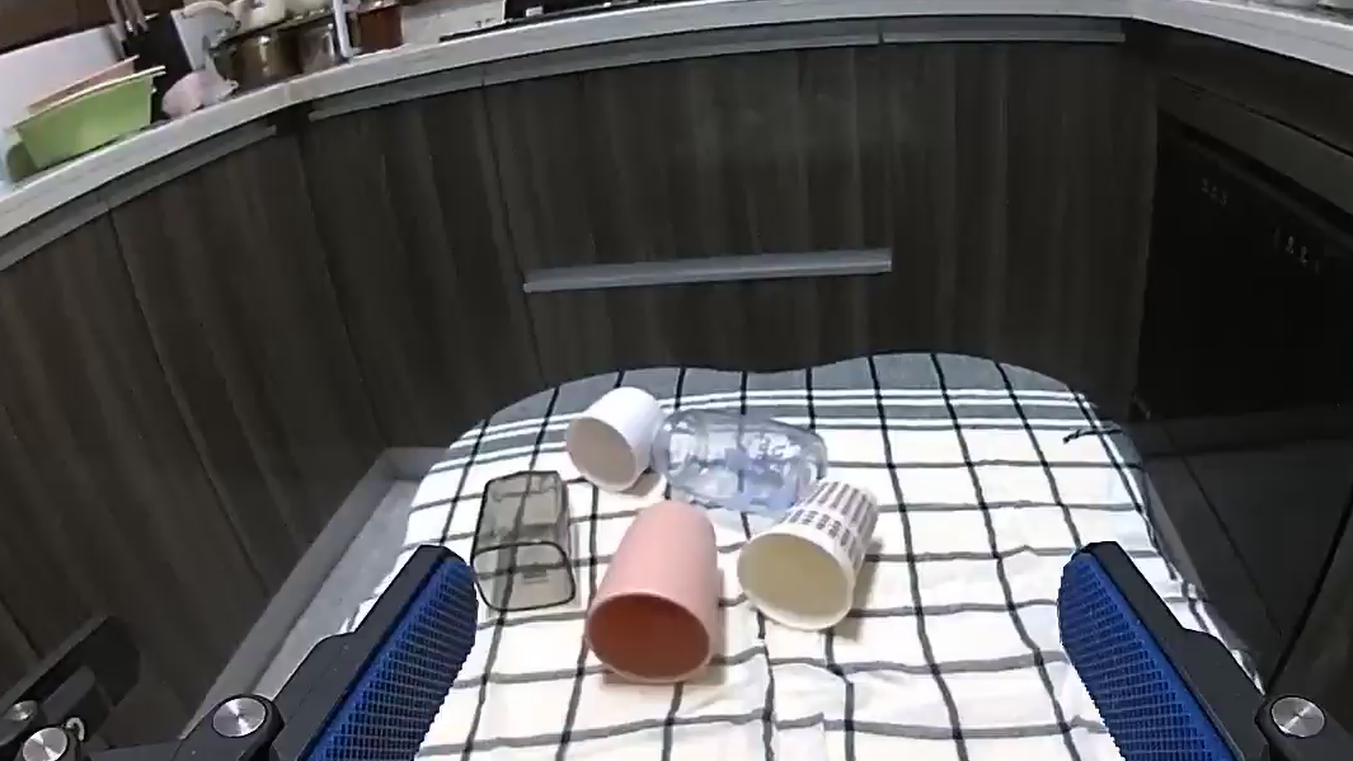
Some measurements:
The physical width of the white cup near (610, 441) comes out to 0.086 m.
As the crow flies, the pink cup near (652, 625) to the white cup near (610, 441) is 0.189 m.
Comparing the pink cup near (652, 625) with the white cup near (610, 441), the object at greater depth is the white cup.
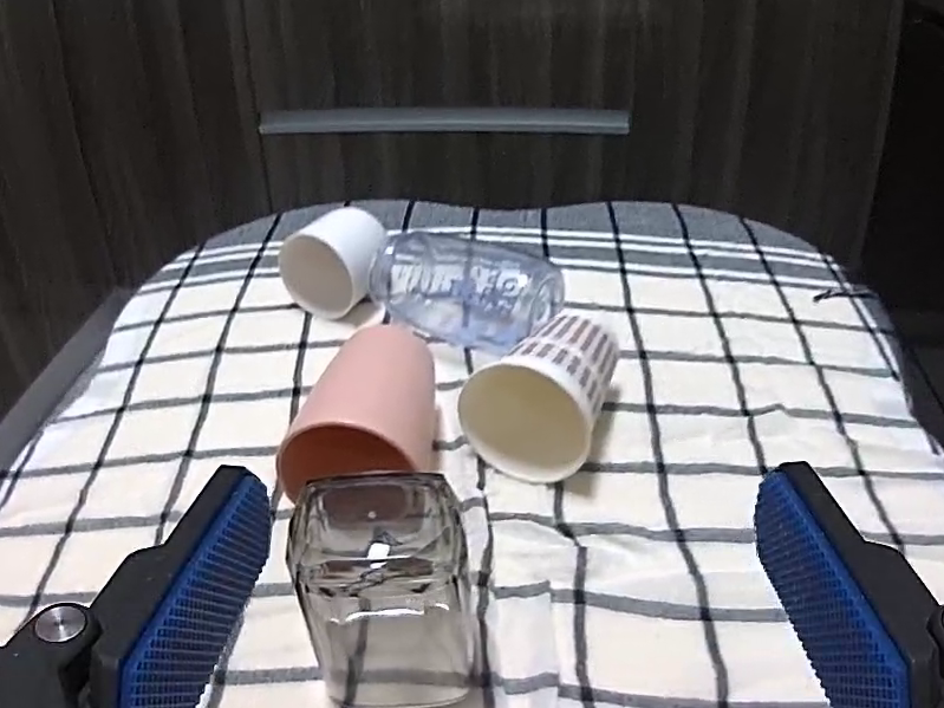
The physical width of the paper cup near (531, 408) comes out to 0.066 m.
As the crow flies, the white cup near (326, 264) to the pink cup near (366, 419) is 0.201 m.
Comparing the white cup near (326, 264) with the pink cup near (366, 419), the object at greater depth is the white cup.
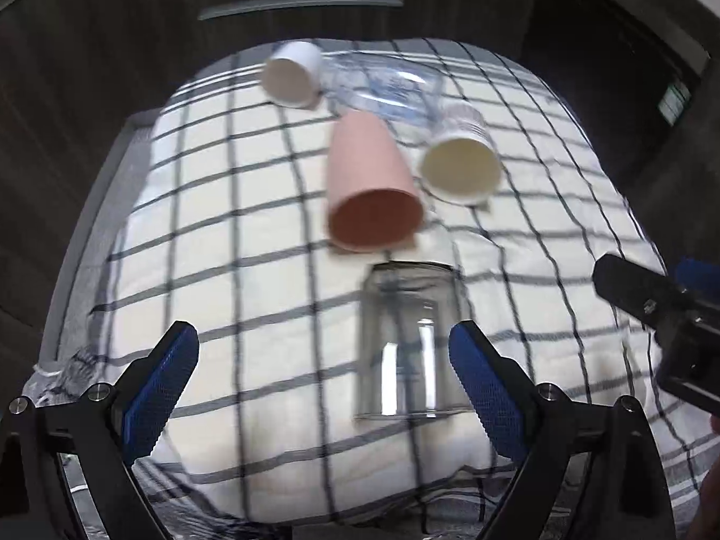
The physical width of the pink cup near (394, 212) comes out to 0.060 m.
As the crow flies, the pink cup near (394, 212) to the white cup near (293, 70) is 0.200 m.
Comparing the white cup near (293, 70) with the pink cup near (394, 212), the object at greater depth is the white cup.
